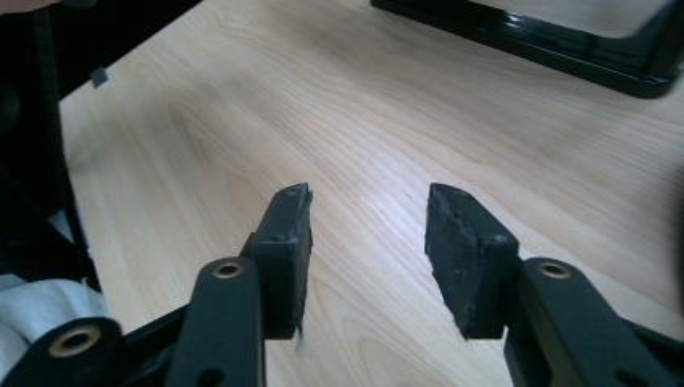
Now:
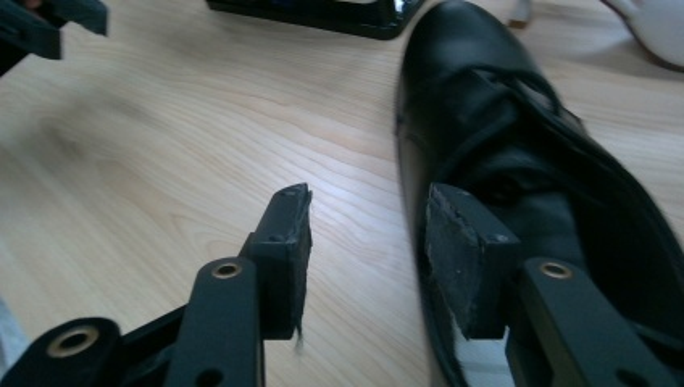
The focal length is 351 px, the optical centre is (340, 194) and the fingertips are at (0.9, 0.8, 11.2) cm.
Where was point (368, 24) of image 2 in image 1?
[613, 70]
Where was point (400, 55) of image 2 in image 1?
[671, 128]
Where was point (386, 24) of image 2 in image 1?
[649, 77]
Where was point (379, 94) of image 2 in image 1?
[635, 184]
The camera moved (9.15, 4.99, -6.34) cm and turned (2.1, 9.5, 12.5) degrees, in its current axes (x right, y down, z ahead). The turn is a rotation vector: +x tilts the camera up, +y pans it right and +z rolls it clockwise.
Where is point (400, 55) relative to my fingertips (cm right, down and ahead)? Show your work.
Same point in image 1: (671, 128)
Lens distortion: small
Without the rotation = (671, 128) rotated by (-2.1, -9.5, -12.5) degrees = (556, 93)
Shift in x = 556 - 400 = 156 px
Pixels from centre = 556 - 340 = 216 px
Depth = (focal length * move right - pixels from centre * move ahead) / shift = (351 * 9.15 - 216 * (-6.34)) / 156 = (3211.65 - (-1369.44)) / 156 = 4581.09 / 156 = 29.4 cm
Right of the camera = (x - centre x) * depth / focal length = (400 - 340) * 29.4 / 351 = 5.0 cm
Down from the camera = (y - centre y) * depth / focal length = (55 - 194) * 29.4 / 351 = -11.6 cm
Offset = (right, down, depth) - fingertips = (5.0, -11.6, 29.4) - (0.9, 0.8, 11.2) = (4.1, -12.4, 18.2) cm
Is that point where the fingertips would close? no
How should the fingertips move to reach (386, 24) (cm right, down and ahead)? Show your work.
Same point in image 1: (649, 77)
Lens distortion: small
Without the rotation = (649, 77) rotated by (-2.1, -9.5, -12.5) degrees = (529, 53)
Shift in x = 529 - 386 = 143 px
Pixels from centre = 529 - 340 = 189 px
Depth = (focal length * move right - pixels from centre * move ahead) / shift = (351 * 9.15 - 189 * (-6.34)) / 143 = (3211.65 - (-1198.26)) / 143 = 4409.91 / 143 = 30.8 cm
Right of the camera = (x - centre x) * depth / focal length = (386 - 340) * 30.8 / 351 = 4.0 cm
Down from the camera = (y - centre y) * depth / focal length = (24 - 194) * 30.8 / 351 = -14.9 cm
Offset = (right, down, depth) - fingertips = (4.0, -14.9, 30.8) - (0.9, 0.8, 11.2) = (3.1, -15.7, 19.6) cm
Is that point where the fingertips would close? no
